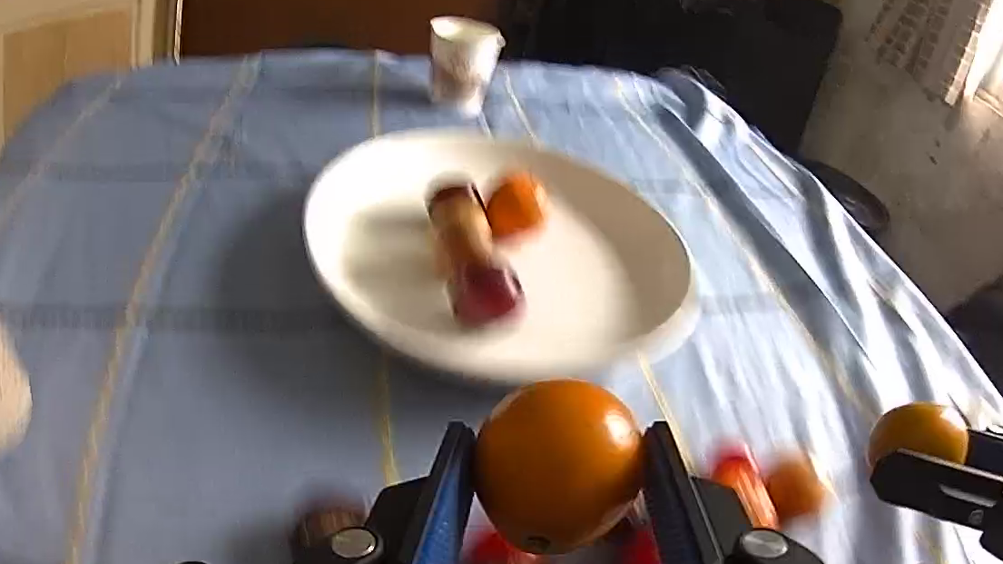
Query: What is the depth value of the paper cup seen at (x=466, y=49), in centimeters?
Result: 50.5 cm
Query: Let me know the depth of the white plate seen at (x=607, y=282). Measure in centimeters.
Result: 38.8 cm
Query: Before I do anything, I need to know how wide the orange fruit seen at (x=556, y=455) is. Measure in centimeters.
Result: 3.6 cm
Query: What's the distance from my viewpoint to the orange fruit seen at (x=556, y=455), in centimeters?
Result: 10.5 cm
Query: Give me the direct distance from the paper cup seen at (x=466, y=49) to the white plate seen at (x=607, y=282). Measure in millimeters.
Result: 290 mm
